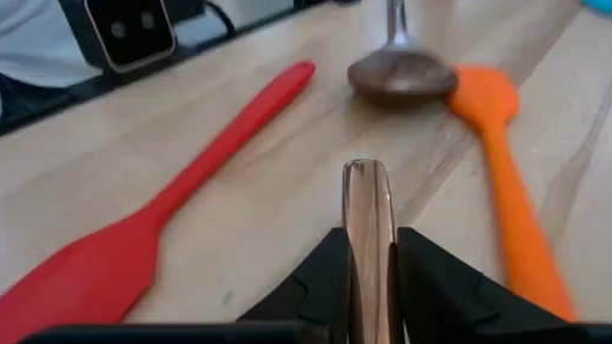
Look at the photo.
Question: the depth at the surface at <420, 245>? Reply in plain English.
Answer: I'd say 89 mm.

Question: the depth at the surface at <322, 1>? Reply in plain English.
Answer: I'd say 354 mm.

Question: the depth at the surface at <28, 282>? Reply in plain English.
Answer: I'd say 125 mm.

